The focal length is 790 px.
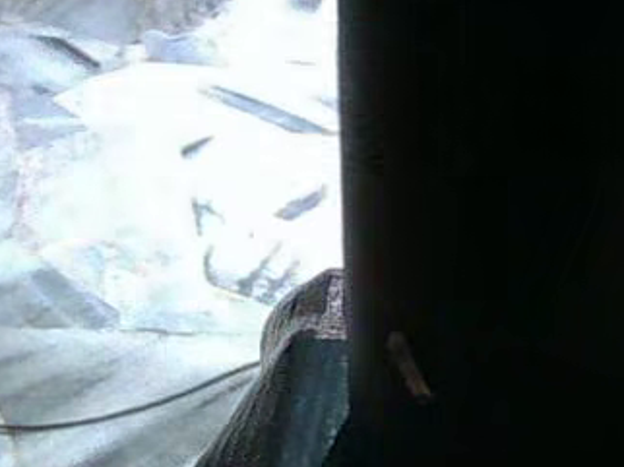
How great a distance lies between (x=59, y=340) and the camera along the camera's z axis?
1.22 m

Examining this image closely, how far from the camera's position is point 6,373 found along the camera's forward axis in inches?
45.64

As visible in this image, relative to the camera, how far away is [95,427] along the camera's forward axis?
1.10 m

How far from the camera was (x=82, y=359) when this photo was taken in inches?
47.01

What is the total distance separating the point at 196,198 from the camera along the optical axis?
1.55 meters

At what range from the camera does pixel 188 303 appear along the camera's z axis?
4.321ft

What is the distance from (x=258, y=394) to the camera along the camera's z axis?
67mm

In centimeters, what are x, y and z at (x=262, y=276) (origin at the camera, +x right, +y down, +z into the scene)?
(-8.5, 7.6, 139.1)

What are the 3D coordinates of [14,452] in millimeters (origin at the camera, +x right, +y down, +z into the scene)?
(-387, 288, 1057)

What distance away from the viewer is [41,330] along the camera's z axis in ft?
4.04

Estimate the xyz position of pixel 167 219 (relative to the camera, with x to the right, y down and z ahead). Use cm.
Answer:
(-26.4, -2.4, 148.4)

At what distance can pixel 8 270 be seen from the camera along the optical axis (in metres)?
1.33
